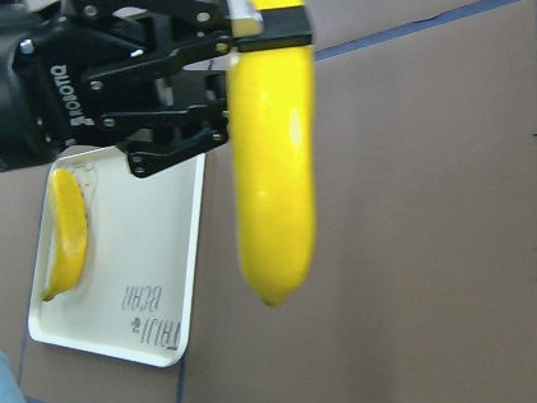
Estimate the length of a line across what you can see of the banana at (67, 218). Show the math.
Physical size ≈ 16.8 cm
Endpoints: (63, 291), (70, 172)
Apparent size = √((70 - 63)² + (291 - 172)²) = 119 px
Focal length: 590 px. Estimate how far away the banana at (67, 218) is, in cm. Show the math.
Distance from the camera = focal length × physical size / apparent size = 590 × 16.8 / 119 = 83.3 cm
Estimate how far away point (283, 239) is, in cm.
25.4
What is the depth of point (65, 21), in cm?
23.0
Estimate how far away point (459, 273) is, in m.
0.441
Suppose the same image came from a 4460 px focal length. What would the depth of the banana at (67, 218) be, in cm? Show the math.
Distance from the camera = focal length × physical size / apparent size = 4460 × 16.8 / 119 = 629.6 cm
